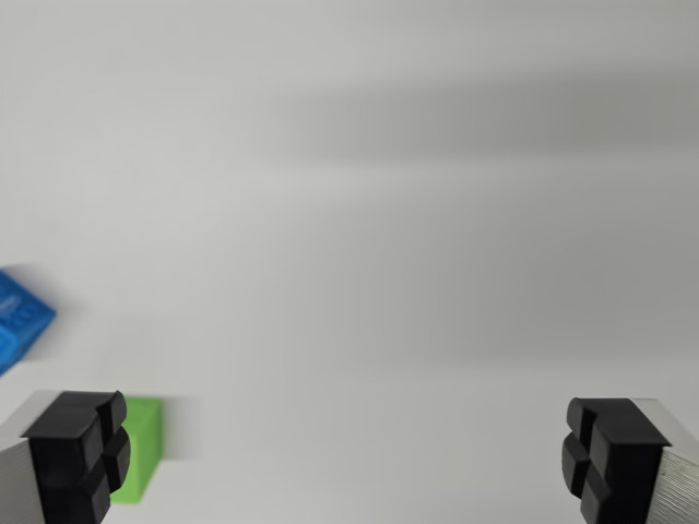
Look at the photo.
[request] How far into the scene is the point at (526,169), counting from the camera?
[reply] approximately 393 mm
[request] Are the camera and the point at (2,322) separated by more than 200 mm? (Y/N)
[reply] Y
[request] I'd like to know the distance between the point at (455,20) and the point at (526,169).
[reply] approximately 112 mm
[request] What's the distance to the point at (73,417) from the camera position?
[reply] approximately 94 mm
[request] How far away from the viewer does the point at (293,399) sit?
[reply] approximately 433 mm
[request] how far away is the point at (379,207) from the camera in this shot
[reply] approximately 398 mm
